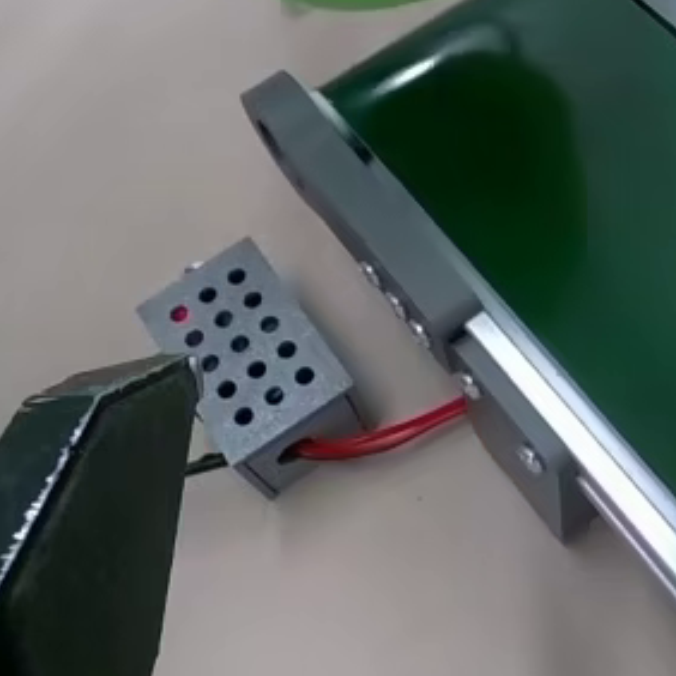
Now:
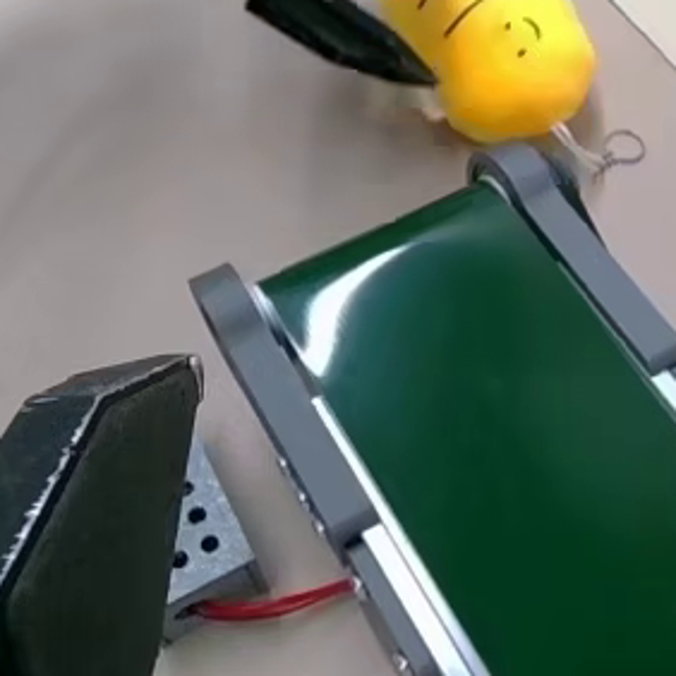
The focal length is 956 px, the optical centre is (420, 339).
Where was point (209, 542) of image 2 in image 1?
[304, 374]
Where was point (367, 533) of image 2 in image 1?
[473, 323]
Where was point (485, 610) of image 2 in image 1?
[618, 385]
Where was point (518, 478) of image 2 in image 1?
[635, 245]
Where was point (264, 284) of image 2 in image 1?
[327, 89]
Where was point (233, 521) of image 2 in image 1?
[326, 351]
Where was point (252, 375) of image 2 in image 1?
[327, 187]
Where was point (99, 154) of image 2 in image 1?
[135, 17]
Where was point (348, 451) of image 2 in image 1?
[442, 245]
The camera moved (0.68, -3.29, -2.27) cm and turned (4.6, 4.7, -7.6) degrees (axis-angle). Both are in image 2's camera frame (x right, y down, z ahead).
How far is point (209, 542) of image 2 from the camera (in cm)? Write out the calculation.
Same point in image 1: (304, 374)
Lens distortion: small
Corrected for the turn = (304, 374) rotated by (-4.6, -4.7, 7.6) degrees = (214, 431)
Disparity in y = 431 - 542 = -111 px
Pixels from centre = 431 - 339 = 92 px
Depth = (focal length · move down - pixels from centre · move ahead) / disparity = (956 · (-3.29) - 92 · (-2.27)) / (-111) = (-3145.24 - (-208.84)) / (-111) = -2936.4 / (-111) = 26.5 cm
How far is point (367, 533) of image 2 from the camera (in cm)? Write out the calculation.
Same point in image 1: (473, 323)
Lens distortion: small
Corrected for the turn = (473, 323) rotated by (-4.6, -4.7, 7.6) degrees = (391, 402)
Disparity in y = 402 - 533 = -131 px
Pixels from centre = 402 - 339 = 63 px
Depth = (focal length · move down - pixels from centre · move ahead) / disparity = (956 · (-3.29) - 63 · (-2.27)) / (-131) = (-3145.24 - (-143.01)) / (-131) = -3002.23 / (-131) = 22.9 cm
